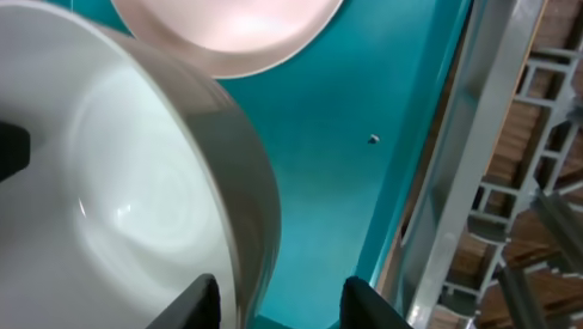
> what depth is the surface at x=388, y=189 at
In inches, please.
10.2 in
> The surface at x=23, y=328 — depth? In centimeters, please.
12.6 cm
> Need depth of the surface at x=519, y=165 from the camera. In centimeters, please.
22.8 cm
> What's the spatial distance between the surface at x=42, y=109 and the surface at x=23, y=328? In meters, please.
0.073 m
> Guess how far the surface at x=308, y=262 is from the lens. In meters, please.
0.301 m
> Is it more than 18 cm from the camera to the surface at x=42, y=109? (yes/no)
no
